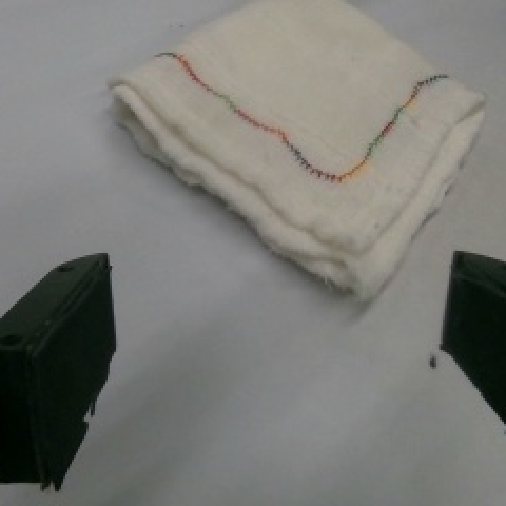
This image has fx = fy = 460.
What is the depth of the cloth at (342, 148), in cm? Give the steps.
True size: about 13.2 cm
Opposite edges: (186, 40), (434, 212)
Apparent size = sqrt((434 - 186)^2 + (212 - 40)^2) = 302 px
Distance = focal length * true size / apparent size = 460 * 13.2 / 302 = 20.1 cm
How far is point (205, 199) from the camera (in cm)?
18.3
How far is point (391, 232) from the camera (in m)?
0.174
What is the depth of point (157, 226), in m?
0.172
